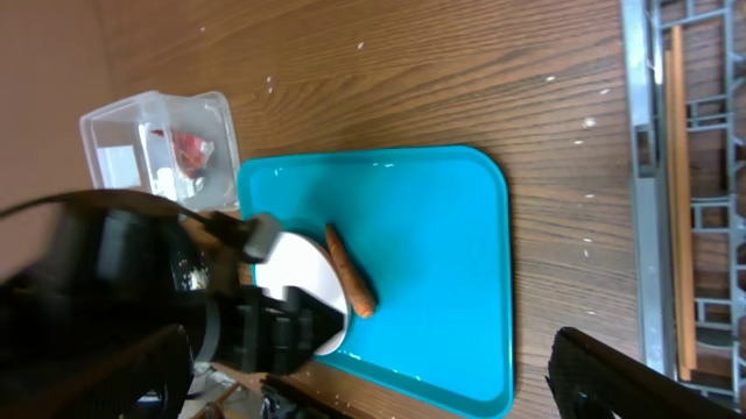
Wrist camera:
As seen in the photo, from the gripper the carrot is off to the left.
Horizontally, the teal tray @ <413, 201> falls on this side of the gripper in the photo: right
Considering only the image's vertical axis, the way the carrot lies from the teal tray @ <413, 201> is down.
